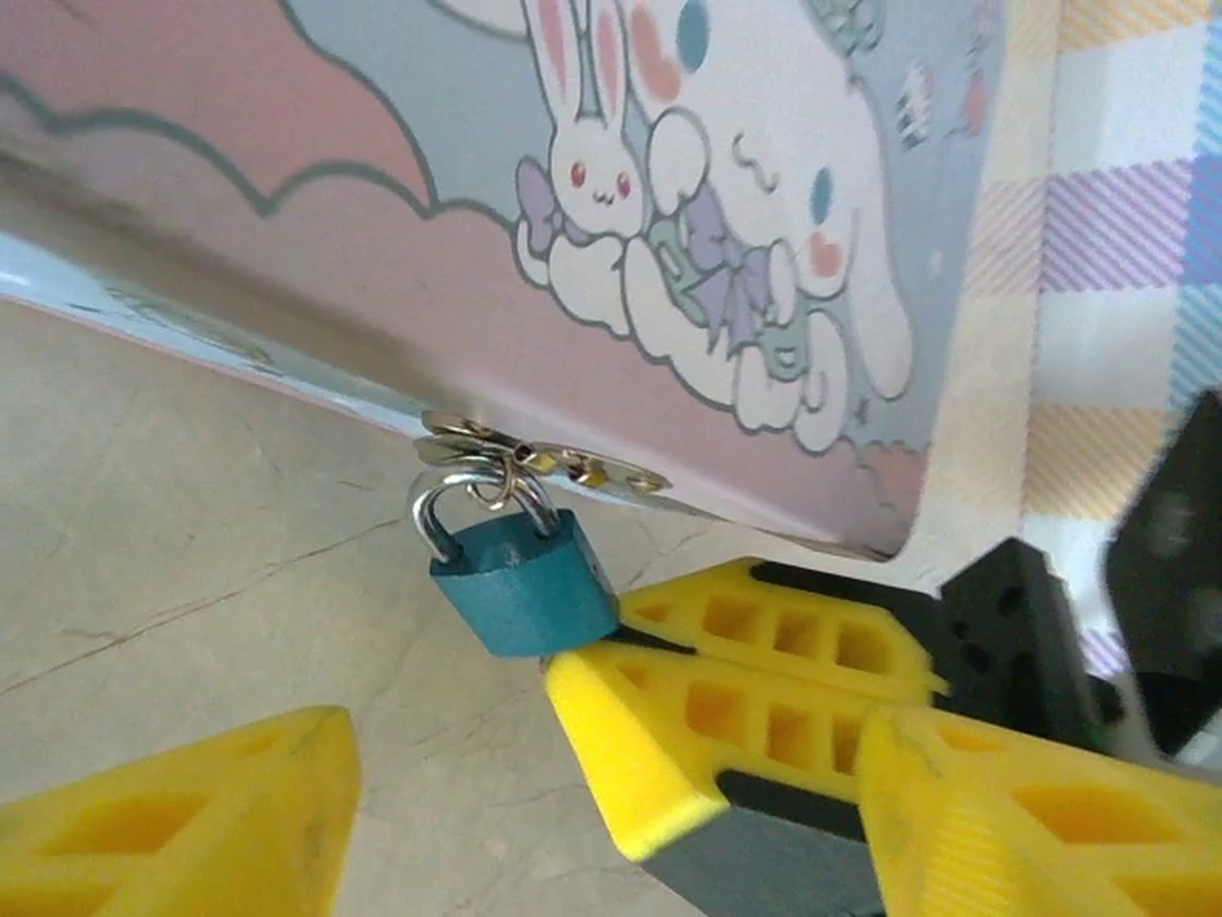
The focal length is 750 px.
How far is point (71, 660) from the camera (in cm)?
10.7
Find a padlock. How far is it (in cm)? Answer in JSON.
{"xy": [524, 577], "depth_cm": 11.6}
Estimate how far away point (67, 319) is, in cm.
10.3
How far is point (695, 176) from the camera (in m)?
0.089
